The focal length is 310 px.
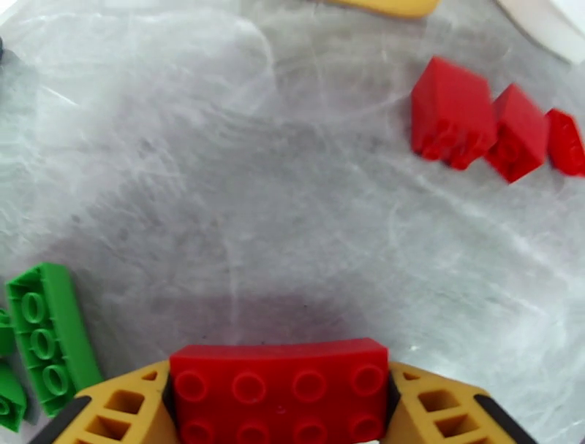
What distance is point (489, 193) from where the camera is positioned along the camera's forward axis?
0.130 m

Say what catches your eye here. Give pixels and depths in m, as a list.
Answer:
- red brick (278,377): 0.075 m

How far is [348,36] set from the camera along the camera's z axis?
0.485ft

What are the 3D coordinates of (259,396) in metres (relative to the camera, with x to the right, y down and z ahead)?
(-0.007, 0.044, 0.073)

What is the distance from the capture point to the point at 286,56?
0.143m

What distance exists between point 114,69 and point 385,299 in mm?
189

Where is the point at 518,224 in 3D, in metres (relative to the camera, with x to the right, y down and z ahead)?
(0.126, -0.002, 0.127)

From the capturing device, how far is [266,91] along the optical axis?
13.7 cm

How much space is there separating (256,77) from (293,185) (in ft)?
0.199

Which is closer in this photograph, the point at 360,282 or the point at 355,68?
the point at 360,282

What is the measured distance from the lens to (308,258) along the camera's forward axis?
0.121 m

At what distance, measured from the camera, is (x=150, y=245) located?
12.1 cm

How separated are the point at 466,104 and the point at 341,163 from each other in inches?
2.52

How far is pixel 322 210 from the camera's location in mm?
125

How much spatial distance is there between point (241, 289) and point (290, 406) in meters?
0.055

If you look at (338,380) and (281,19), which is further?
(281,19)

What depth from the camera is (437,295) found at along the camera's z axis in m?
0.119

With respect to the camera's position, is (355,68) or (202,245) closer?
(202,245)
